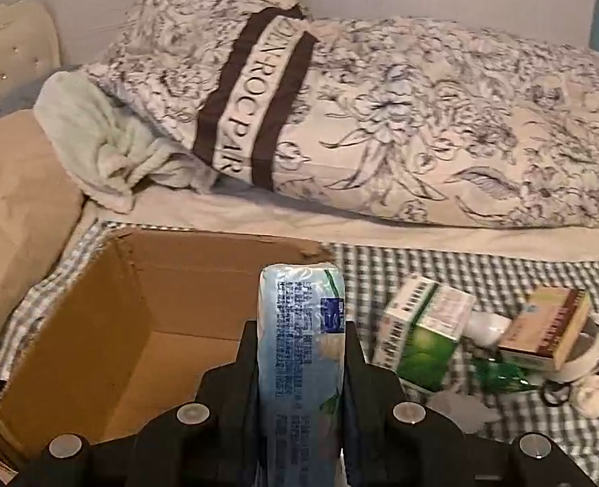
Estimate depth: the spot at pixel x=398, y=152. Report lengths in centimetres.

60.9 cm

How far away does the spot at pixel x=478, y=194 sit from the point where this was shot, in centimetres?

61.3 cm

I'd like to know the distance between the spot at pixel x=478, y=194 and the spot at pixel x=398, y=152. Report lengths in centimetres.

14.4 cm

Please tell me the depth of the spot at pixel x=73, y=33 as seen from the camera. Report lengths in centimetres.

133.8 cm

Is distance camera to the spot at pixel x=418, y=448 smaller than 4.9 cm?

no

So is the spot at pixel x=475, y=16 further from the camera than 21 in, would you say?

yes

